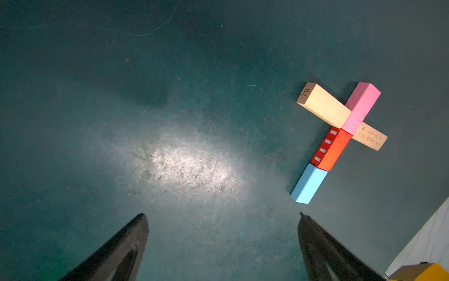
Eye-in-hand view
**Question:** how far to the light blue block at (314, 175) from the fingertips
In mm, please.
**Answer:** About 177 millimetres.

**Question:** Along the approach axis, how far is the tan wooden block at (315, 100) ahead of the jaws in mm?
**Answer:** About 113 millimetres.

**Question:** How far across, left or right, is the pink block at (363, 97) from the jaws in mm?
**Answer:** 173 millimetres to the right.

**Question:** Find the gripper displacement, left-right and up-down in the camera view, that aligns it with the tan wooden block at (315, 100). In mm, please.
**Answer:** 105 millimetres to the right, then 43 millimetres up.

**Question:** How far must the jaws travel forward to reach the level of the pink block at (363, 97) in mm?
**Answer:** About 130 millimetres.

**Question:** Tell me the up/down offset of the pink block at (363, 97) relative to the end effector's line of sight in the wrist image. In mm, please.
**Answer:** 42 millimetres up.

